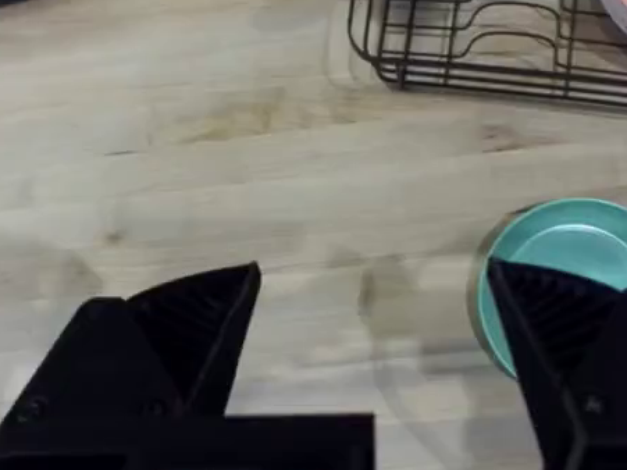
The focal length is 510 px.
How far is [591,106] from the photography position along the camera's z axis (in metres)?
0.447

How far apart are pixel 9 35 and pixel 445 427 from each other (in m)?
0.592

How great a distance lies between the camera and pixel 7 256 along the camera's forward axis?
540 mm

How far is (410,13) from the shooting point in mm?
483

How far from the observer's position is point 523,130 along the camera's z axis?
1.499 feet

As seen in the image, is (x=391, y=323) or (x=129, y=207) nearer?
(x=391, y=323)

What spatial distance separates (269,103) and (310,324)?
219 millimetres

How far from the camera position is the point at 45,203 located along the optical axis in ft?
1.767

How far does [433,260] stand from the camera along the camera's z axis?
18.18 inches

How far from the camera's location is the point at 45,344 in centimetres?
52.4

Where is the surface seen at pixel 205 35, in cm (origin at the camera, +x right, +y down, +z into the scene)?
(-10.9, -20.3, 52.6)

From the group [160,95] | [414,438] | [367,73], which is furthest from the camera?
[160,95]

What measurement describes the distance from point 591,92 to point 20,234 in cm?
57.1

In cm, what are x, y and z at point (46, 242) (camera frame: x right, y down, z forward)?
(-26.2, 0.7, 53.4)

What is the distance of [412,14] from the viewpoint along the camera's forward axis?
483mm

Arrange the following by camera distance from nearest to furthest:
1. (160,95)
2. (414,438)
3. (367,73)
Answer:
(414,438) → (367,73) → (160,95)

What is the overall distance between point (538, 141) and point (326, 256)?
0.226 m

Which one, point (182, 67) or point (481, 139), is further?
point (182, 67)

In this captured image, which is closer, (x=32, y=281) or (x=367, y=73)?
(x=367, y=73)

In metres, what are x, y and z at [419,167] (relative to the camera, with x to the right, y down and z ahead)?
(0.100, -0.064, 0.472)

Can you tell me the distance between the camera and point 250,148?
1.655 feet

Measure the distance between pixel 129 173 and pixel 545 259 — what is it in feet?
1.332

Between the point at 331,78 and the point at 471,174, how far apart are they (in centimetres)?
16.6
